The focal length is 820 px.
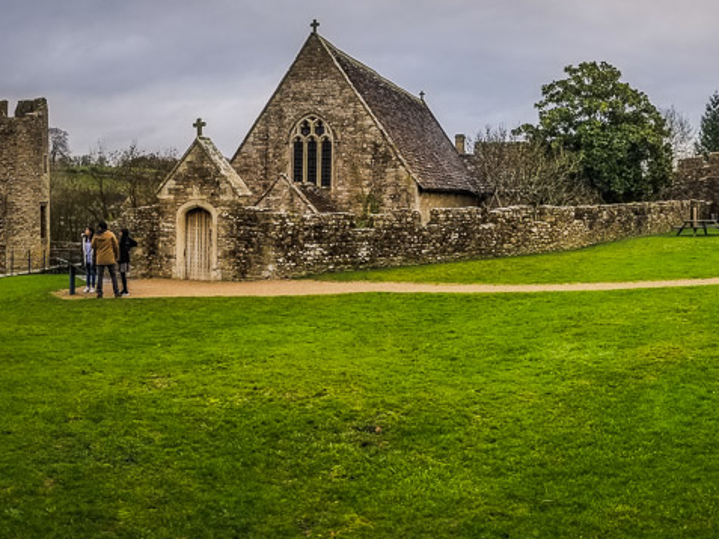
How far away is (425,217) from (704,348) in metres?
14.2

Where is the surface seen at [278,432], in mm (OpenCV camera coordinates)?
(-920, 1871, 9763)

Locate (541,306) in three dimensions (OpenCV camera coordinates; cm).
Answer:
(355, 72, 1575)

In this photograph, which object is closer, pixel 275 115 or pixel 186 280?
pixel 186 280

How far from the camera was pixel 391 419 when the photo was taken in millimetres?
9930

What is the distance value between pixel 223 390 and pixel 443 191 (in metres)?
25.7

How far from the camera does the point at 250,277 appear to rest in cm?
2279

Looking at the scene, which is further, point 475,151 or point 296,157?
point 475,151

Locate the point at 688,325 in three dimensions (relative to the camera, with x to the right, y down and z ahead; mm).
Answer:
(5332, 927, 12950)

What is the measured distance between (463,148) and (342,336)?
4432 cm

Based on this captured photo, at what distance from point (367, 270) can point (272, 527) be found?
52.7 feet

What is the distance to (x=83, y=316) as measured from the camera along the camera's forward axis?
16802 millimetres

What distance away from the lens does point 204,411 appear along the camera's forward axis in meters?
10.4

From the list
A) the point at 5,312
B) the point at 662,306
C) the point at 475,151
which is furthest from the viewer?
the point at 475,151

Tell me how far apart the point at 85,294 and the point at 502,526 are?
15022 mm

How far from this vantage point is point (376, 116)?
110 feet

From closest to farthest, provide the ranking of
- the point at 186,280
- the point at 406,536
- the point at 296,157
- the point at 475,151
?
the point at 406,536
the point at 186,280
the point at 296,157
the point at 475,151

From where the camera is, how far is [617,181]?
44.4m

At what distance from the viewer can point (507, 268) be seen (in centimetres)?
2271

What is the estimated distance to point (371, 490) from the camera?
27.7 ft

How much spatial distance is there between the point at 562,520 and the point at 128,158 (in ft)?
210

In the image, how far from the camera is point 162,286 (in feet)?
71.3

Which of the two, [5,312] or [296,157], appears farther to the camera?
[296,157]
